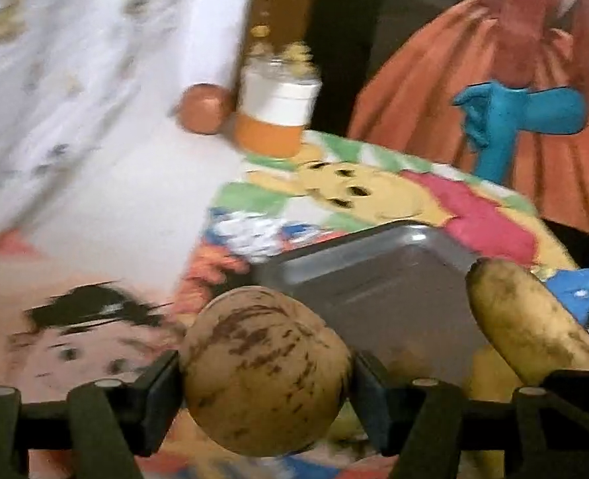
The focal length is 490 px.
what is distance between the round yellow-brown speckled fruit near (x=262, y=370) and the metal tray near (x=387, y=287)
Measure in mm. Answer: 260 millimetres
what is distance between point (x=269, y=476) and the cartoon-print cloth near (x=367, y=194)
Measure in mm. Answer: 365 millimetres
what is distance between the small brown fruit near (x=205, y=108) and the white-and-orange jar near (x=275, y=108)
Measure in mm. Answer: 89 millimetres
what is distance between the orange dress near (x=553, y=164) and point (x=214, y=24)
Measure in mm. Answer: 643 millimetres
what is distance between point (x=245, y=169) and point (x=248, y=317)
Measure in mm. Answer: 384 millimetres
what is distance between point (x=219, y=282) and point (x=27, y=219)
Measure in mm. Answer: 154 millimetres
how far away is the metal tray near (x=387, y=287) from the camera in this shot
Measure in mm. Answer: 374 millimetres
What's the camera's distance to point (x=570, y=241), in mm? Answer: 883 millimetres
